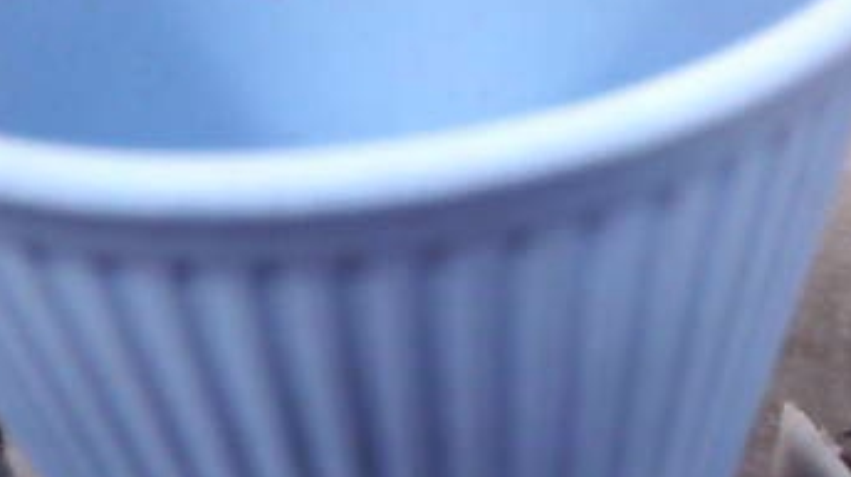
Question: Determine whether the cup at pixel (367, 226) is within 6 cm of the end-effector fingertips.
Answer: no

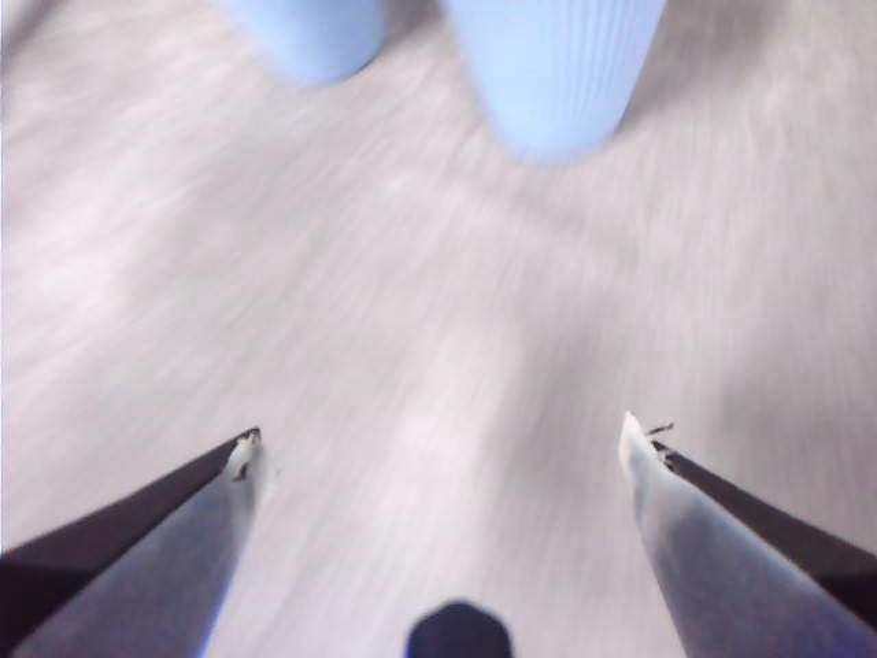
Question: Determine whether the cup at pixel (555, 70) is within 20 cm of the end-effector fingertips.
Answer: yes

